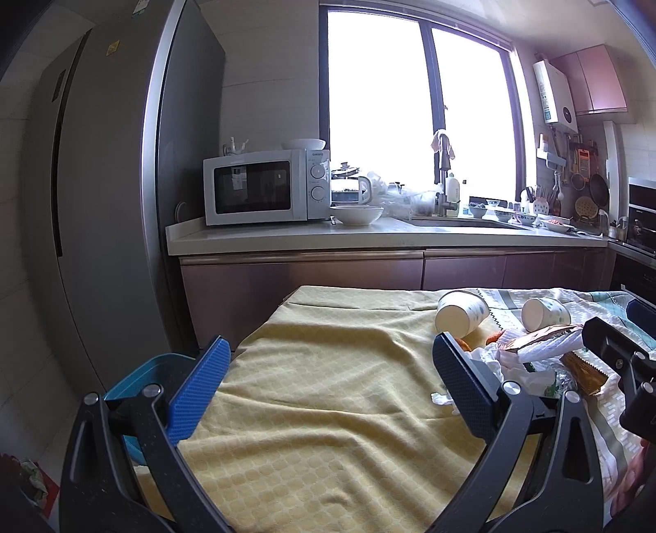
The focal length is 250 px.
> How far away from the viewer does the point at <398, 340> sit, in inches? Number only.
12.0
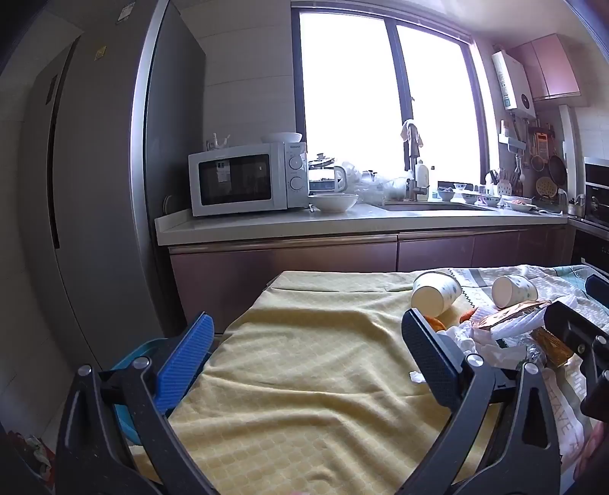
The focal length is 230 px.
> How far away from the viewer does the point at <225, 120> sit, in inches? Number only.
40.8
